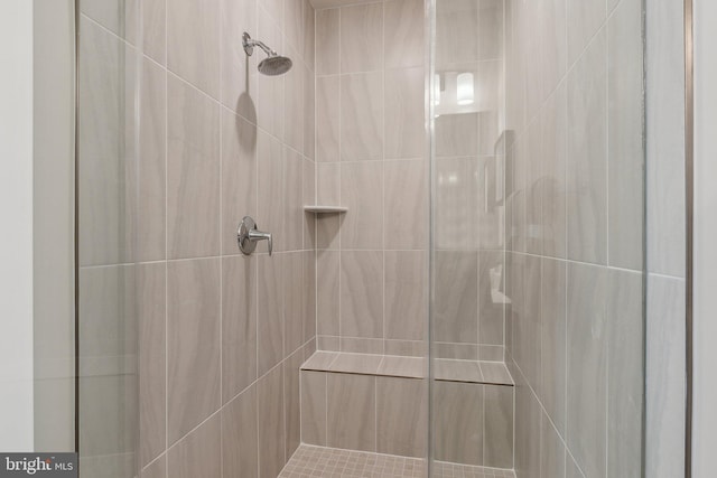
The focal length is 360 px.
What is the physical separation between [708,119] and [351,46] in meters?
1.90

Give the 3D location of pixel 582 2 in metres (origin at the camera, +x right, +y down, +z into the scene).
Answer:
(0.38, -0.40, 0.61)

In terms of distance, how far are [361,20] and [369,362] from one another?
182cm

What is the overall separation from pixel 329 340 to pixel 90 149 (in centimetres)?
162

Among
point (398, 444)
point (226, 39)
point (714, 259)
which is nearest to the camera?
point (714, 259)

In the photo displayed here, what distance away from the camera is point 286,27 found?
1.66 meters

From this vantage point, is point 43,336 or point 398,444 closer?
point 43,336

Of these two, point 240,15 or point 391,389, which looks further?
point 391,389

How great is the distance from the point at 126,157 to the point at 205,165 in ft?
1.43

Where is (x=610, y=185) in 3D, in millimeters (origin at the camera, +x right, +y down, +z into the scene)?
(380, -81, 551)

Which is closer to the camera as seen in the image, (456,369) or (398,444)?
(456,369)

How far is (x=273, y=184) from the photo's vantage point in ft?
5.05

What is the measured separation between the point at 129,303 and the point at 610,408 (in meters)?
0.82

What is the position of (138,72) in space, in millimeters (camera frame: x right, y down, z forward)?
(-397, -301, 658)

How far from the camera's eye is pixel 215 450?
110cm

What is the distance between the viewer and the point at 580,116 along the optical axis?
623 mm

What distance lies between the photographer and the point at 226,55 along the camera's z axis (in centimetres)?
118

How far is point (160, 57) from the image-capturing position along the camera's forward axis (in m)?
0.89

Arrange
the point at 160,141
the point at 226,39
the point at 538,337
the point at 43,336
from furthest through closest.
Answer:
the point at 226,39, the point at 160,141, the point at 538,337, the point at 43,336

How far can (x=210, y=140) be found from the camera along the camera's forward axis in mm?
1094

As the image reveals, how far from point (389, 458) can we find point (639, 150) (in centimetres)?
170

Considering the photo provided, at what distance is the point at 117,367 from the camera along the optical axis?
641mm

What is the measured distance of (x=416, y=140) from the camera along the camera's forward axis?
6.30 feet
